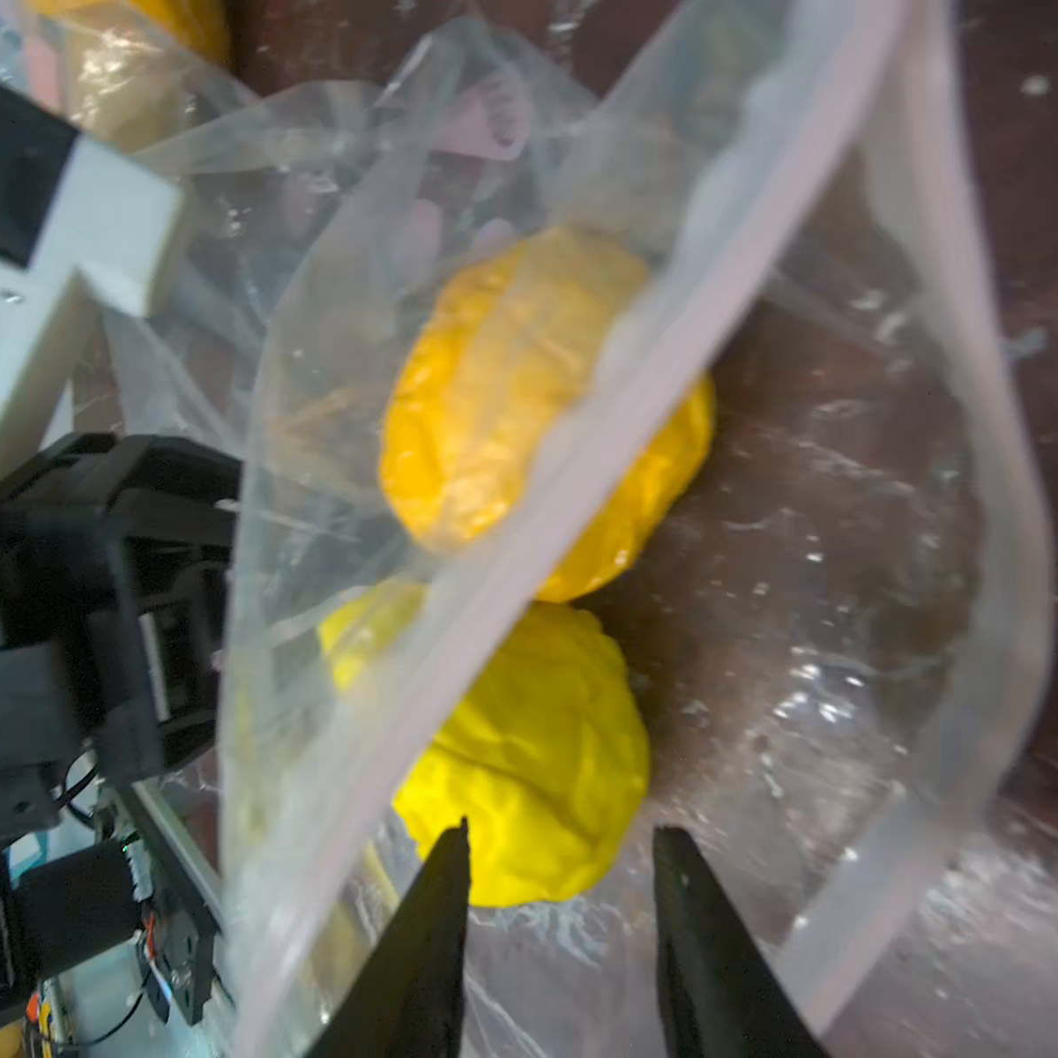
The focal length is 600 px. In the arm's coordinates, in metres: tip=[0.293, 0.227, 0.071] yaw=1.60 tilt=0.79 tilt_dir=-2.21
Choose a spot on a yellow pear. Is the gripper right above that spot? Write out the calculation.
Yellow pear: at (532, 760)
Going straight down, the gripper lands at: (720, 745)
Gap right in the picture ≈ -0.024 m
Gap up in the picture ≈ 0.004 m
Picture right, in the arm's axes = (cos(yaw), sin(yaw)) = (cos(1.60), sin(1.60)) = (-0.029, 1.000)
Picture up, in the arm's axes = (-sin(yaw), cos(yaw)) = (-1.000, -0.029)
Move = gap right × picture right + gap up × picture up = -0.024 × (-0.029, 1.000) + 0.004 × (-1.000, -0.029) = (-0.003, -0.024) m
Target = tip + move = (0.293, 0.227) + (-0.003, -0.024) = (0.290, 0.203) m
Length of the move = √((-0.003)² + (-0.024)²) = 0.024 m
Lined up (within 0.02 m)? 0.024 ≥ 0.02, so no
